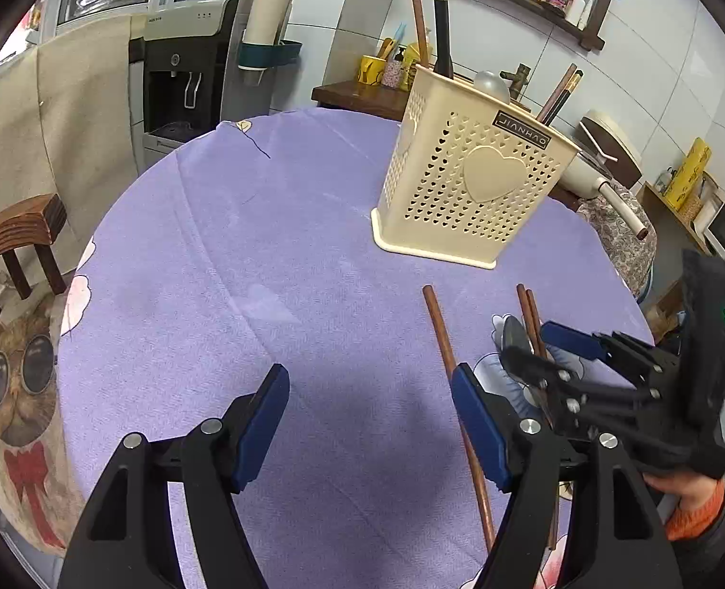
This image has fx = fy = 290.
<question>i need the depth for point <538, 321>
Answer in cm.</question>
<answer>24.6 cm.</answer>
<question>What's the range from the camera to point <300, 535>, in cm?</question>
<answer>10.9 cm.</answer>
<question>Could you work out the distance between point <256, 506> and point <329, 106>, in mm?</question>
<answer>879 mm.</answer>
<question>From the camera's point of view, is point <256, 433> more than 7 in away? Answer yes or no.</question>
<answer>No.</answer>
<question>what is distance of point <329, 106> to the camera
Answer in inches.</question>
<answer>28.0 in.</answer>
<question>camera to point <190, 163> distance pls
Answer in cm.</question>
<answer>27.4 cm.</answer>
